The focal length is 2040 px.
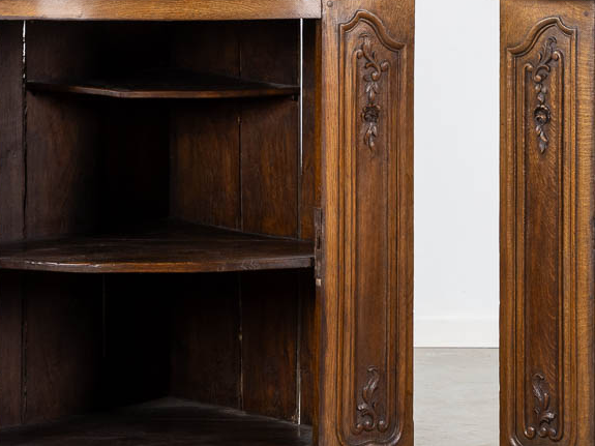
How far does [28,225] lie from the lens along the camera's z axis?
178 inches

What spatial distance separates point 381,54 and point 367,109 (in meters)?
0.12

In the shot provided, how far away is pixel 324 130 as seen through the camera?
13.5 ft

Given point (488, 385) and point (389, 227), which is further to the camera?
point (488, 385)

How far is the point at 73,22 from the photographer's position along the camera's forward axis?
14.9 feet

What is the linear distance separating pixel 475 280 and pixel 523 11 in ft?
9.71

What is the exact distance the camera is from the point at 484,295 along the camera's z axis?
23.2 feet

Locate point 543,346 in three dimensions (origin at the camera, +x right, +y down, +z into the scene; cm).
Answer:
(51, 26, 419)

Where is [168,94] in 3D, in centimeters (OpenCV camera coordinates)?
(-27, -27, 424)

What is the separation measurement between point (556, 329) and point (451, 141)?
288cm

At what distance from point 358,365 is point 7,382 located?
0.81 metres

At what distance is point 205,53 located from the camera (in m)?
4.67

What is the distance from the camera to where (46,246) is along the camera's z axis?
14.5ft

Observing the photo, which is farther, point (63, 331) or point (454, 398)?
point (454, 398)

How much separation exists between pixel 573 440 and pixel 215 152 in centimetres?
109

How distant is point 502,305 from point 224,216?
0.74 m

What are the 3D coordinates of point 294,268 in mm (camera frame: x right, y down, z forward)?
(-6, 99, 4443)

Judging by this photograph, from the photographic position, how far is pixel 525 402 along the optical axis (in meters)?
4.23

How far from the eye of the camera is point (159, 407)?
4750 millimetres

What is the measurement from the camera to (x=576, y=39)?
408cm

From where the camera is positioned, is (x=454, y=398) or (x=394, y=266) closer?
(x=394, y=266)
